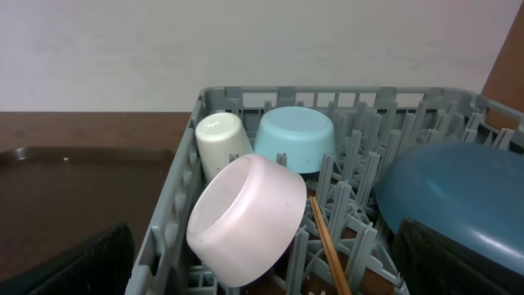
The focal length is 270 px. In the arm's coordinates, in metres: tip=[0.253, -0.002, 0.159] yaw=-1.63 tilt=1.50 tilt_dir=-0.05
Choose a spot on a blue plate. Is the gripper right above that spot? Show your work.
Blue plate: pixel (450, 185)
Going straight down, the gripper lands: below the picture
Error right in the picture ≈ 0.160 m
Error up in the picture ≈ 0.114 m
Picture right, in the arm's axes = (cos(yaw), sin(yaw)) = (cos(-1.63), sin(-1.63)) = (-0.059, -0.998)
Picture up, in the arm's axes = (-sin(yaw), cos(yaw)) = (0.998, -0.059)
Move = error right * picture right + error up * picture up = 0.160 * (-0.059, -0.998) + 0.114 * (0.998, -0.059) = (0.104, -0.166) m
Goal = tip + move = (0.253, -0.002) + (0.104, -0.166) = (0.357, -0.168) m
Distance to move = sqrt(0.104^2 + (-0.166)^2) = 0.196 m
Lined up (within 0.02 m)? 0.196 >= 0.02, so no
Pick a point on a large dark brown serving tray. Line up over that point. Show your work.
Large dark brown serving tray: pixel (75, 189)
Going straight down, the gripper lands: below the picture
Error right in the picture ≈ -0.261 m
Error up in the picture ≈ 0.226 m
Picture right, in the arm's axes = (cos(yaw), sin(yaw)) = (cos(-1.63), sin(-1.63)) = (-0.059, -0.998)
Picture up, in the arm's axes = (-sin(yaw), cos(yaw)) = (0.998, -0.059)
Move = error right * picture right + error up * picture up = -0.261 * (-0.059, -0.998) + 0.226 * (0.998, -0.059) = (0.241, 0.247) m
Goal = tip + move = (0.253, -0.002) + (0.241, 0.247) = (0.494, 0.245) m
Distance to move = sqrt(0.241^2 + 0.247^2) = 0.345 m
Lined up before the move (within 0.02 m)? 0.345 >= 0.02, so no
